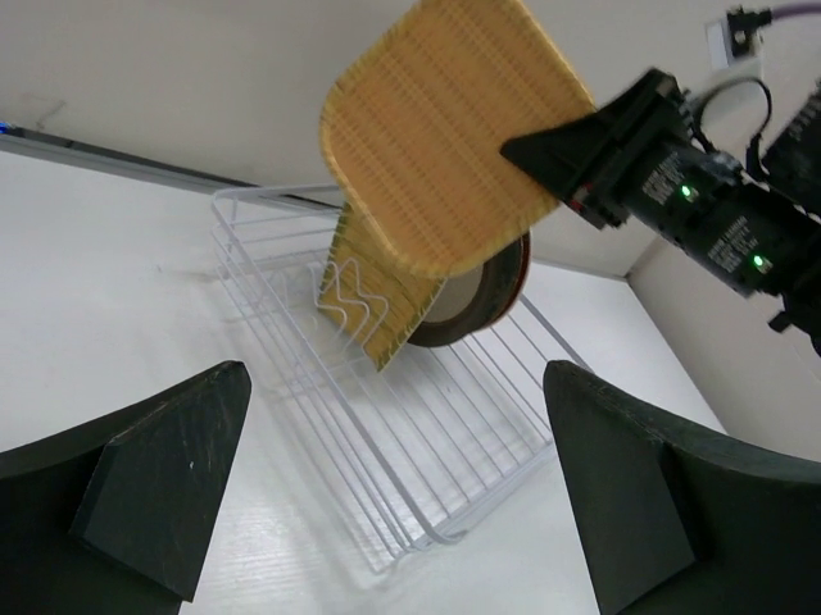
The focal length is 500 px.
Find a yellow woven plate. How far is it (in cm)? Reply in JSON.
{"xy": [466, 76], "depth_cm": 38.6}
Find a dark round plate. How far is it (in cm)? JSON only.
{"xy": [475, 300], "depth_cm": 55.1}
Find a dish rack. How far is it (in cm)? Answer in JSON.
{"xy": [420, 445], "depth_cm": 55.2}
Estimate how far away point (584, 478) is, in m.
0.119
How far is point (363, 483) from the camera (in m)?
0.490
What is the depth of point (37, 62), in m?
0.543
